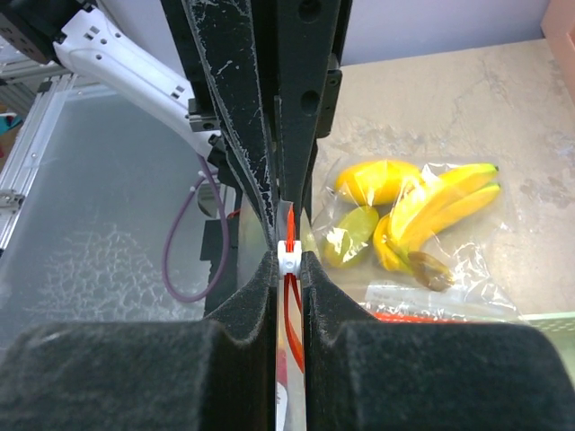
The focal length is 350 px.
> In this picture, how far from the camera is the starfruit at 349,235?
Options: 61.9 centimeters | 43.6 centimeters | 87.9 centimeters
43.6 centimeters
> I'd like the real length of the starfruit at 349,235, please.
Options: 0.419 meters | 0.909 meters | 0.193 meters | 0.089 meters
0.089 meters
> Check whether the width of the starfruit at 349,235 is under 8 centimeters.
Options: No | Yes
Yes
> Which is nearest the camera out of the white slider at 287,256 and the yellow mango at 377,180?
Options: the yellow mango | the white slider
the white slider
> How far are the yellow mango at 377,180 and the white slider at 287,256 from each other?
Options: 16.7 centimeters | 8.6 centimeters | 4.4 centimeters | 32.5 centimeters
32.5 centimeters
